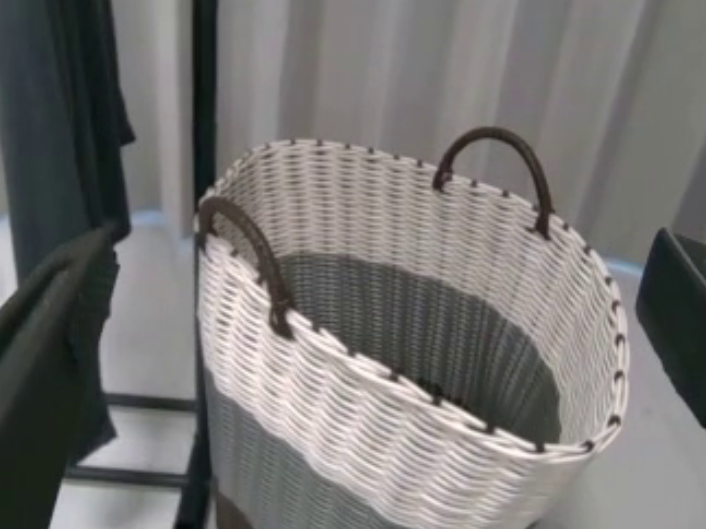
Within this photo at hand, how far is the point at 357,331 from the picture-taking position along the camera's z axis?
956 millimetres

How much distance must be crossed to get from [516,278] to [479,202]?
3.75 inches

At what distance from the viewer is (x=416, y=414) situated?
20.89 inches

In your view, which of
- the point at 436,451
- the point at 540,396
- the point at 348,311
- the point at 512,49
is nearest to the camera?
the point at 436,451

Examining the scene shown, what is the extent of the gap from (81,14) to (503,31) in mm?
956

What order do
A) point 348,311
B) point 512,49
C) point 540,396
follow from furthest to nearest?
point 512,49
point 348,311
point 540,396

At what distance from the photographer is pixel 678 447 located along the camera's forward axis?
3.754ft

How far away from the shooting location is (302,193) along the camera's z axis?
0.910 metres

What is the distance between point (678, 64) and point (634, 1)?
181 mm

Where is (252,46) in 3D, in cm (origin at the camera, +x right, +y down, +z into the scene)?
(-18.5, -40.0, 129.3)

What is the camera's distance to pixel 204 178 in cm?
79.5

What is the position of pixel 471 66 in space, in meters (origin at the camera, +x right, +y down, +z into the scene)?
(0.226, -0.382, 1.372)

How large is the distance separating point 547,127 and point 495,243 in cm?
74.8

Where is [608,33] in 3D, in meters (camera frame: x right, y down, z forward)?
(0.475, -0.430, 1.332)

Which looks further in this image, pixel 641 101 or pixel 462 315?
pixel 641 101

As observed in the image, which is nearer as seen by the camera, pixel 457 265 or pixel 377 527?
pixel 377 527

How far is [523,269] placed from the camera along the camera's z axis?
0.780 m

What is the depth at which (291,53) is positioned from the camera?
1310mm

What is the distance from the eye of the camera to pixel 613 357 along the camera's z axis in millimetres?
633

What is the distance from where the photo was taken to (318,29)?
1.309 metres

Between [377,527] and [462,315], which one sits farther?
[462,315]

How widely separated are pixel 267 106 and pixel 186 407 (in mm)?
603

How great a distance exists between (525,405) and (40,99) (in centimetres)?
57.7
